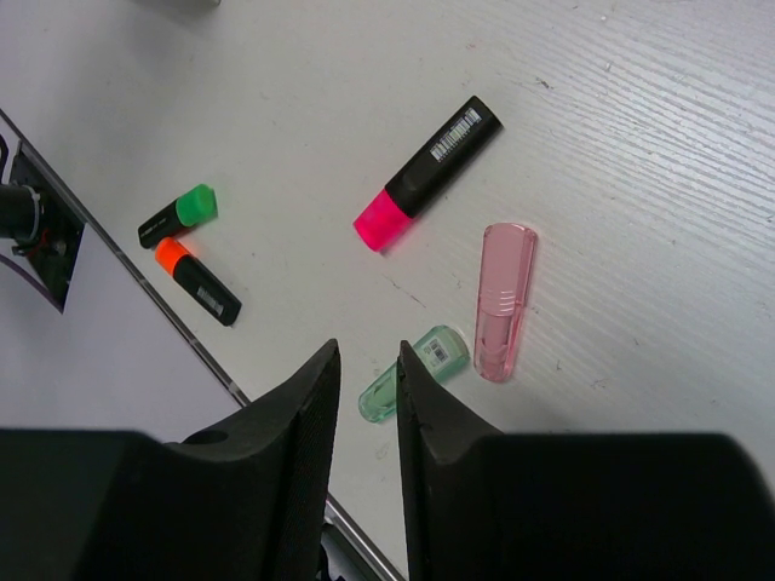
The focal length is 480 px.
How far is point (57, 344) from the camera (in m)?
0.569
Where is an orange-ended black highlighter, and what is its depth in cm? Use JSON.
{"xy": [189, 272], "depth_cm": 39.6}
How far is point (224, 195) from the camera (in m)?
0.390
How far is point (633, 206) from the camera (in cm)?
22.6
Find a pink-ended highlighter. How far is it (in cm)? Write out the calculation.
Pixel: (510, 242)
Edges: (486, 377), (512, 225)
Size in pixels = √((512 − 486)² + (377 − 225)²) = 154 px
Actual size ≈ 8.3 cm
Depth = focal length × actual size / size in pixels = 480 × 8.3 / 154 = 25.9 cm
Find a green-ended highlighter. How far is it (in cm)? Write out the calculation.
Pixel: (195, 206)
Edges: (170, 203), (183, 230)
Size in pixels = √((183 − 170)² + (230 − 203)²) = 30 px
Actual size ≈ 2.6 cm
Depth = focal length × actual size / size in pixels = 480 × 2.6 / 30 = 41.6 cm
